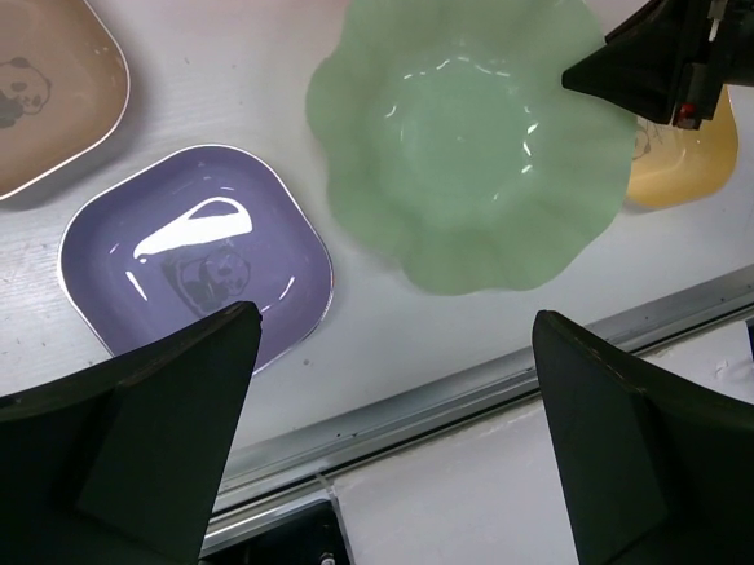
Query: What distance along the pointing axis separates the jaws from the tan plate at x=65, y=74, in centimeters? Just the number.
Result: 21.2
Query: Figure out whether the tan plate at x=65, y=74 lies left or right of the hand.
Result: left
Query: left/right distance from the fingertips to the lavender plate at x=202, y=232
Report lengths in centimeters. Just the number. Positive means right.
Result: -14.0
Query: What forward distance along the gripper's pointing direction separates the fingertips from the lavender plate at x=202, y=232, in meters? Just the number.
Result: 0.151
